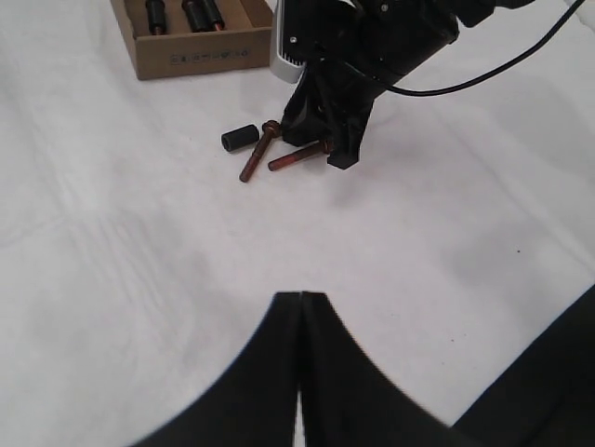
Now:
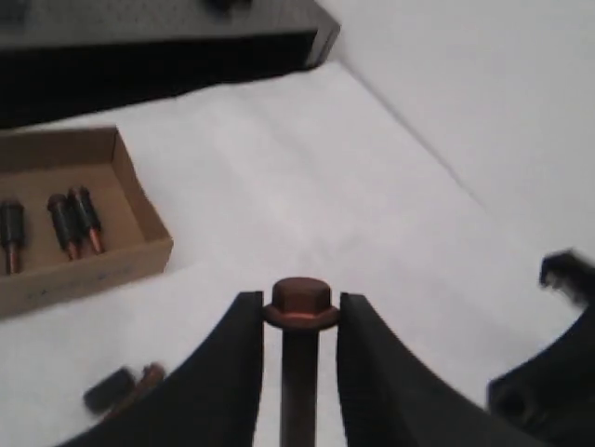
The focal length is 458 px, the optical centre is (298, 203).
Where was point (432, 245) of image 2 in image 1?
[537, 71]
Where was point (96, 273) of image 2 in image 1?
[220, 50]
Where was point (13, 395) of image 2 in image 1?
[165, 130]
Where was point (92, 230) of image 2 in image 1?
[216, 25]
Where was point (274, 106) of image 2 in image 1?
out of view
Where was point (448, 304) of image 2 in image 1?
[545, 123]
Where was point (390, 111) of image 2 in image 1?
out of view
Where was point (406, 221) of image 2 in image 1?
[511, 47]
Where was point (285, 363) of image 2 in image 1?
moved
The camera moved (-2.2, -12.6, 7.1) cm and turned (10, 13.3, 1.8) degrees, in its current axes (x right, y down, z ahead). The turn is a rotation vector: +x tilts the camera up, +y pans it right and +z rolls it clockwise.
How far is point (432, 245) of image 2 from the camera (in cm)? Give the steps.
Match in image 1: (537, 71)
Lens distortion: small
Corrected for the turn = (537, 71) rotated by (-10, -13.3, -1.8) degrees = (406, 157)
Shift in y = 157 - 245 = -88 px
Pixels from centre = 157 - 203 = -46 px
Depth = (focal length * move down - pixels from centre * move ahead) / shift = (458 * (-12.6) - (-46) * 7.1) / (-88) = (-5770.8 - (-326.6)) / (-88) = -5444.2 / (-88) = 61.9 cm
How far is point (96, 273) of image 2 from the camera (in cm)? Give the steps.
Match in image 1: (220, 50)
Lens distortion: small
Corrected for the turn = (220, 50) rotated by (-10, -13.3, -1.8) degrees = (106, 132)
Shift in y = 132 - 273 = -141 px
Pixels from centre = 132 - 203 = -71 px
Depth = (focal length * move down - pixels from centre * move ahead) / shift = (458 * (-12.6) - (-71) * 7.1) / (-141) = (-5770.8 - (-504.1)) / (-141) = -5266.7 / (-141) = 37.4 cm
